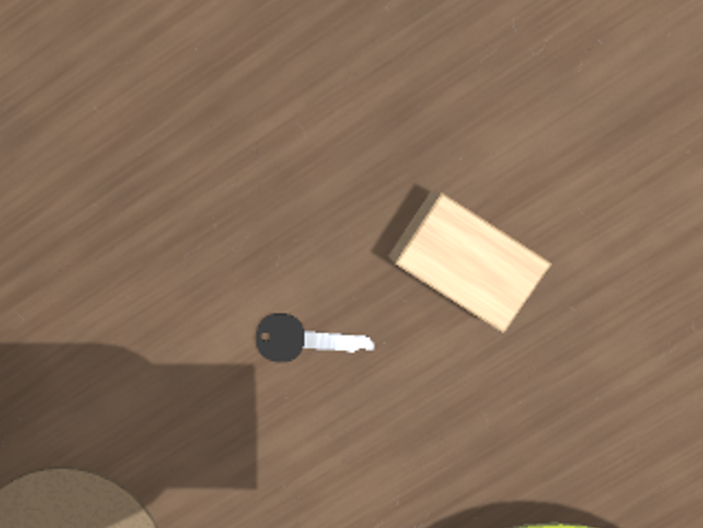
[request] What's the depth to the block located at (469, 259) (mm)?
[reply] About 387 millimeters
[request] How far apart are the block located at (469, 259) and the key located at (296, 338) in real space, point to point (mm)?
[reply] About 88 millimeters
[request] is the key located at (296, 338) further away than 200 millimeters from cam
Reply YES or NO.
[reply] YES
